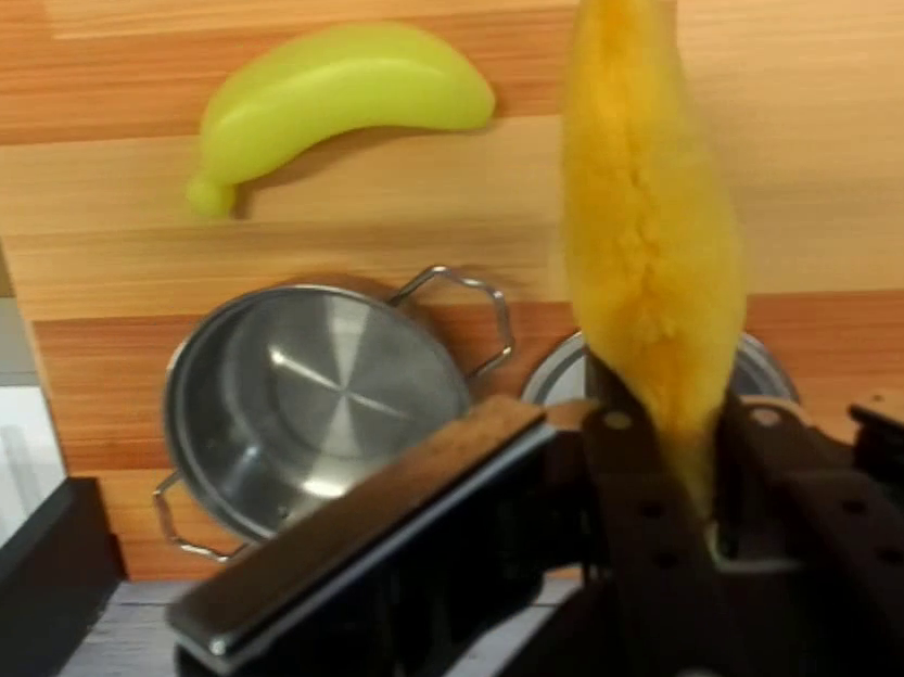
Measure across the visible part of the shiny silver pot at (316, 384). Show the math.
True size ≈ 12.0 cm
Edge pixels: (175, 463), (479, 281)
Size in pixels = √((479 − 175)² + (463 − 281)²) = 354 px
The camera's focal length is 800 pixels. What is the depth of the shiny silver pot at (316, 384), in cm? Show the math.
Distance = focal length × true size / size in pixels = 800 × 12.0 / 354 = 27.1 cm
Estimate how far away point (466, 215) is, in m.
0.254
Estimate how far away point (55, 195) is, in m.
0.261
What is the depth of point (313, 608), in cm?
8.6
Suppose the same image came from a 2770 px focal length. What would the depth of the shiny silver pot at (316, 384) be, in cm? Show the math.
Distance = focal length × true size / size in pixels = 2770 × 12.0 / 354 = 93.9 cm
